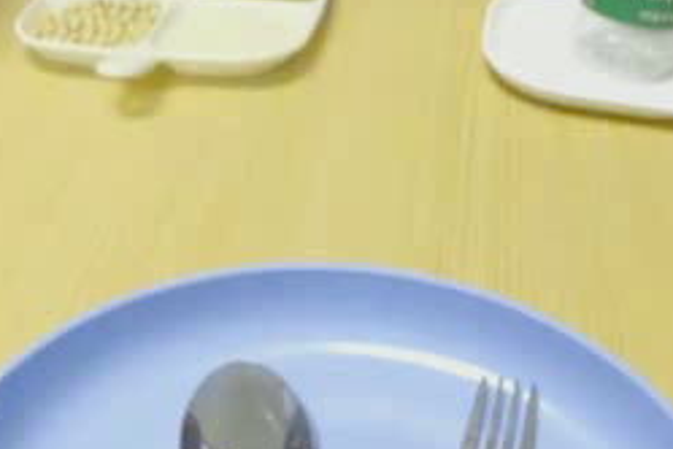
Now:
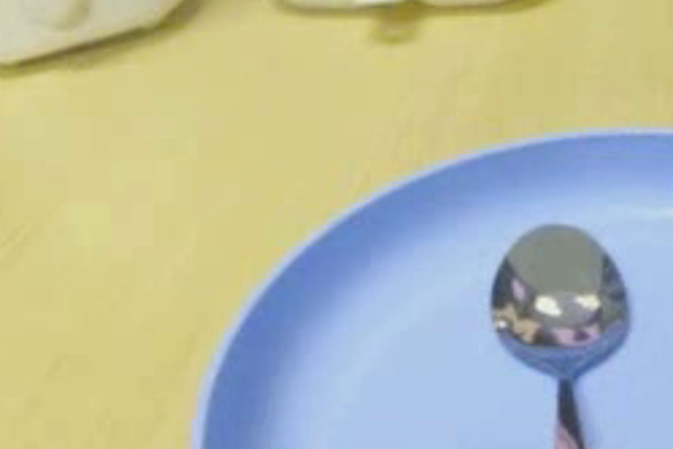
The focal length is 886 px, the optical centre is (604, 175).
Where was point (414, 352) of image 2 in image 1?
out of view
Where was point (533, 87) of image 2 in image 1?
[261, 181]
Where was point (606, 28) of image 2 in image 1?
[354, 114]
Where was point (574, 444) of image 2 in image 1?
out of view
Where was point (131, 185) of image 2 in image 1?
out of view
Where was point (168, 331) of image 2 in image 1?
out of view
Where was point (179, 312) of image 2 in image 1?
out of view
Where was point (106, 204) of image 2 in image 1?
out of view
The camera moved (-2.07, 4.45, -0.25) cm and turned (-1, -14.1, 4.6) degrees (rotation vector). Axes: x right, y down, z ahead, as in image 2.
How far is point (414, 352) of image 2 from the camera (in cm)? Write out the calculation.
Same point in image 1: out of view, so can't triangulate
Depth by eye ≈ 21.6 cm
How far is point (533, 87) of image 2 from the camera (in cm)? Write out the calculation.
Same point in image 1: (261, 181)
Lens distortion: too large to triangulate
Depth by eye ≈ 35.3 cm
